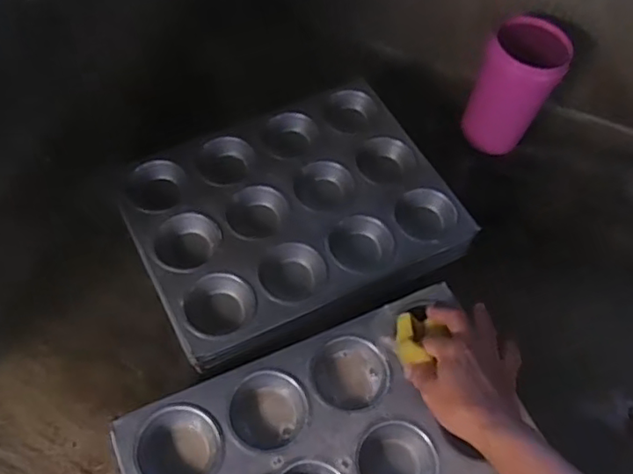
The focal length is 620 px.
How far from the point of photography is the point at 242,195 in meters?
0.636

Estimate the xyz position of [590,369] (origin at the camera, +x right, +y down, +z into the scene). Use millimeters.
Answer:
(322, 156, 729)

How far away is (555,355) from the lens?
2.405 feet

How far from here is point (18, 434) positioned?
543mm

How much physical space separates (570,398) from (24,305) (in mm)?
611

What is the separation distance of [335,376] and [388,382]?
50mm

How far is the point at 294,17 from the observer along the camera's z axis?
839 mm

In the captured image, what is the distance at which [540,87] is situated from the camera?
699 millimetres

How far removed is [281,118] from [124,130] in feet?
0.627

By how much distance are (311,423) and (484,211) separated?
1.270 ft

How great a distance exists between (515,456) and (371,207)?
0.306 meters

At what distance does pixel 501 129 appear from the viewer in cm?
72.8

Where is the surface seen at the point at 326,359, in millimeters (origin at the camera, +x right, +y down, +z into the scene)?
(9, 115, 575)

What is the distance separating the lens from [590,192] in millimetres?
780

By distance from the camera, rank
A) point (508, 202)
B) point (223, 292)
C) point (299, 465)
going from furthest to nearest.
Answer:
point (508, 202) > point (223, 292) > point (299, 465)

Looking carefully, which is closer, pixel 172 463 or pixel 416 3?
pixel 172 463

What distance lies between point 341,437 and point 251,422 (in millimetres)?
80

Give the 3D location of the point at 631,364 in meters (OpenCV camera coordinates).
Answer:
(0.378, 0.154, 0.744)

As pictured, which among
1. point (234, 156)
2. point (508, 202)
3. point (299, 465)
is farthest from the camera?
point (508, 202)

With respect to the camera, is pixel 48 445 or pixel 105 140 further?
pixel 105 140

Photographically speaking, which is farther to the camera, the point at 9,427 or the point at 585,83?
the point at 585,83

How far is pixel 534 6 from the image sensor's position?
2.440 feet

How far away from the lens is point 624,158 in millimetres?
810
